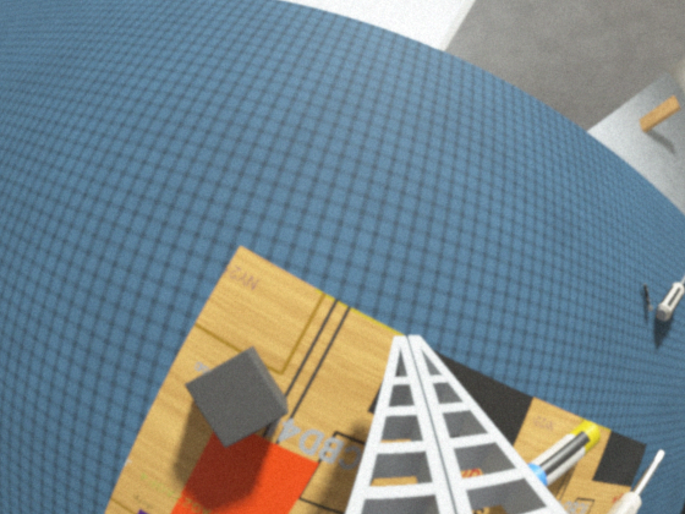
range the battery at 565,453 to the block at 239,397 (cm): 16.8
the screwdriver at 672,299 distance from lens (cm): 17.5
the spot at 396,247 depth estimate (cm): 15.2
